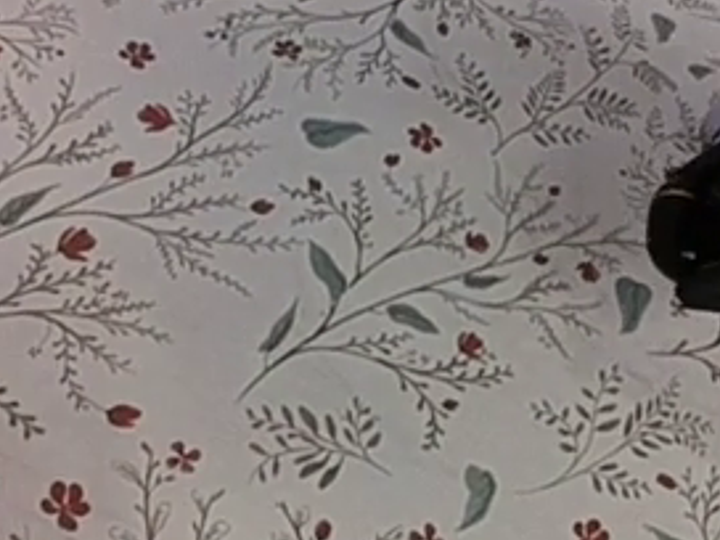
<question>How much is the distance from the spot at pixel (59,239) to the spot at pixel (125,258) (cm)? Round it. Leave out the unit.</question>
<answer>3</answer>
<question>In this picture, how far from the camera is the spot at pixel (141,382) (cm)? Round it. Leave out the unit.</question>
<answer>32</answer>
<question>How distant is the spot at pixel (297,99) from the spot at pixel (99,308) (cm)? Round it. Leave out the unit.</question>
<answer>14</answer>
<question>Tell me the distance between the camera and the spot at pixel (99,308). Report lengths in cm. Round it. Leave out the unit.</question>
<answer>34</answer>
